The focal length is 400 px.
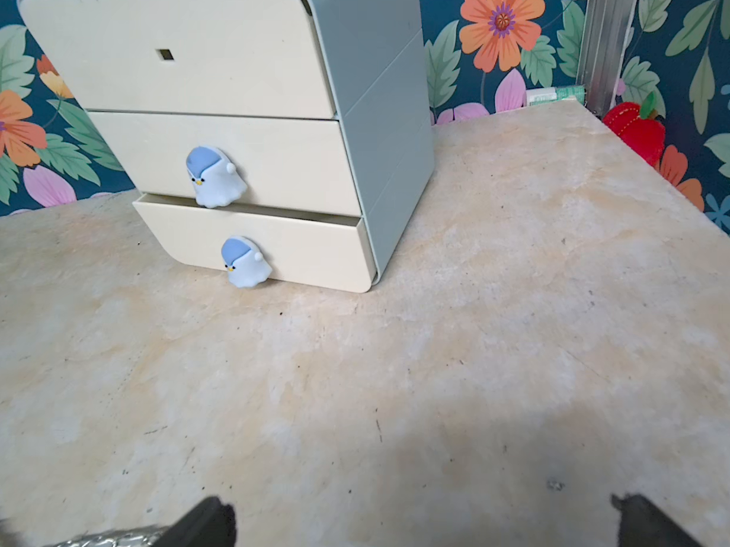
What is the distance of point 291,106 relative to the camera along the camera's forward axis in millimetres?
199

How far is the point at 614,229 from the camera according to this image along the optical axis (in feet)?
0.888

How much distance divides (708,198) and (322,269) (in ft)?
1.048

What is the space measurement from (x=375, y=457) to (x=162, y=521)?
0.103 metres

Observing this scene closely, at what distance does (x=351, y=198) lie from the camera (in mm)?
223

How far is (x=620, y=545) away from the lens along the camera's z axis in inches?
3.36

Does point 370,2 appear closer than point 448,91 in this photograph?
Yes

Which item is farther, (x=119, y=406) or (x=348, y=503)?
(x=119, y=406)

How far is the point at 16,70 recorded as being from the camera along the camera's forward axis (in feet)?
1.304

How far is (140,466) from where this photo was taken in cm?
21.6

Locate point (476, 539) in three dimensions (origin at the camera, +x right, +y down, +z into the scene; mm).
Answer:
(47, 104, 159)

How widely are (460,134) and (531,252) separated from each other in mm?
187

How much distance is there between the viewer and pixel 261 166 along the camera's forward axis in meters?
0.233

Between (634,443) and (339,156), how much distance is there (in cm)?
19.2

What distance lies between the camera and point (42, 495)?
217mm

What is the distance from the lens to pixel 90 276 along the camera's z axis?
1.134 ft

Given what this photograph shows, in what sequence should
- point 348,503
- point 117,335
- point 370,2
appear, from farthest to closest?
point 117,335, point 370,2, point 348,503

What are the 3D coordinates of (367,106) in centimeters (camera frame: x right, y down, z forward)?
(0.3, -8.3, 21.8)

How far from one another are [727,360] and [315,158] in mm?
238

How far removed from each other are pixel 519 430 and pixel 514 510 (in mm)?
36

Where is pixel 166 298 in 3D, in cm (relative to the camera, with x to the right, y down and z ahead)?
(-14.3, 1.7, 30.8)

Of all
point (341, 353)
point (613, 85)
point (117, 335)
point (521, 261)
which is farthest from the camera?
point (613, 85)

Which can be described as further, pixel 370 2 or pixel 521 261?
pixel 521 261
